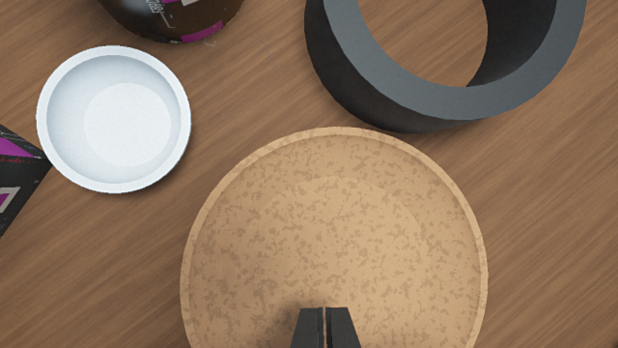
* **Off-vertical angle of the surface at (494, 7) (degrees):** 0°
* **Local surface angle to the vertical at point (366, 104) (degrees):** 0°
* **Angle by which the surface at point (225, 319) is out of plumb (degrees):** 61°
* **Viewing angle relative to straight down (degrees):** 7°
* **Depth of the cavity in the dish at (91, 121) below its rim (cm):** 1.7 cm
